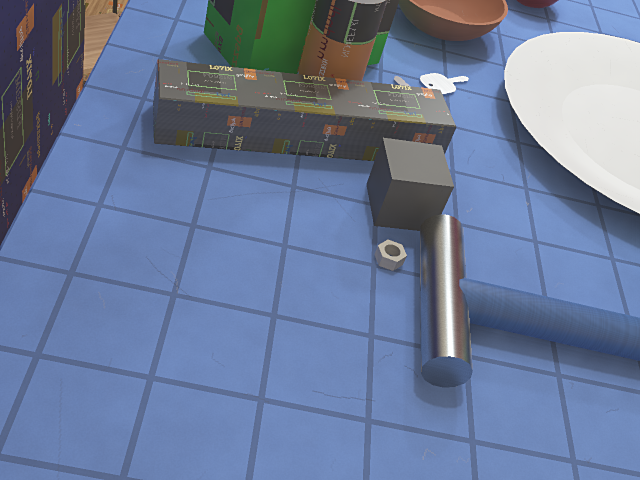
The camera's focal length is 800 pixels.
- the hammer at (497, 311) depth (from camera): 45 centimeters.
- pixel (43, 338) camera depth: 40 centimeters.
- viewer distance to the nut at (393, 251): 49 centimeters.
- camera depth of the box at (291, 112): 51 centimeters.
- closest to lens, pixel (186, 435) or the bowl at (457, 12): Pixel (186, 435).
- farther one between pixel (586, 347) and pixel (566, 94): Pixel (566, 94).
